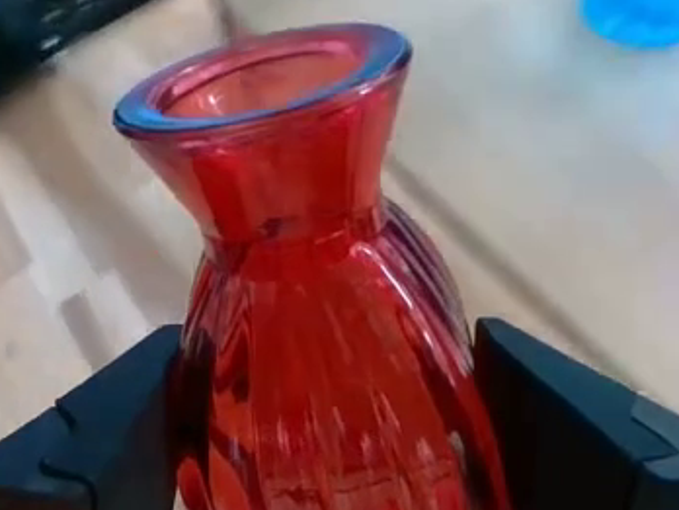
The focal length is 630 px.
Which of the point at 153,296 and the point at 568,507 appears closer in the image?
the point at 568,507

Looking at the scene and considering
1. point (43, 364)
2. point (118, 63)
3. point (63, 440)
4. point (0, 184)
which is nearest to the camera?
point (63, 440)

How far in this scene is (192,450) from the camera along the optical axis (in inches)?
3.52

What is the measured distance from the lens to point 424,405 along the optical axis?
0.278 feet

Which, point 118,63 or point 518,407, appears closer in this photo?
point 518,407

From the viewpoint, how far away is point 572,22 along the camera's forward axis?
0.946 feet

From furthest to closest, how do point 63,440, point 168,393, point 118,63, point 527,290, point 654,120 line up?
1. point 118,63
2. point 654,120
3. point 527,290
4. point 168,393
5. point 63,440

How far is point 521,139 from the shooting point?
0.26 metres

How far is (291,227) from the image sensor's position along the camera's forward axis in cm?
8.0

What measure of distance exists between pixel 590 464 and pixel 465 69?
23.3cm

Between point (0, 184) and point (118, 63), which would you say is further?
point (118, 63)

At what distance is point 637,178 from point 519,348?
179mm

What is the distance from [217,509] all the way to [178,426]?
13 millimetres

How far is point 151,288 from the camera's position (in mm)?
403

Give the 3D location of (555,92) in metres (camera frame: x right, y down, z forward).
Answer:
(0.088, -0.067, 0.270)

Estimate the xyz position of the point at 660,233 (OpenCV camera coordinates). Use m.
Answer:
(0.112, -0.008, 0.237)

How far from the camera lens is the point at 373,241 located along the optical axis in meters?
0.09

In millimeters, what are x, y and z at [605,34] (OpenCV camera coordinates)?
(113, -95, 283)

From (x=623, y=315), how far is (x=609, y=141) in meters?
0.07

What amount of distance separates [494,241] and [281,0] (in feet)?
0.54

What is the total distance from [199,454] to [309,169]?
0.143ft

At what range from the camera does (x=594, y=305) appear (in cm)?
22.6

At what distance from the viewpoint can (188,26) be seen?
1.699 ft
